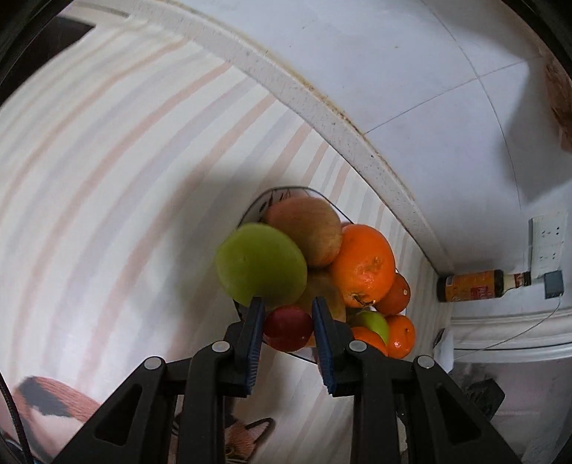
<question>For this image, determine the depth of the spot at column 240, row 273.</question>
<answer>0.132 m.</answer>
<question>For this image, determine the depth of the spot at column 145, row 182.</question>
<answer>0.170 m.</answer>
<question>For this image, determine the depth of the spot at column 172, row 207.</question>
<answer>0.181 m.</answer>
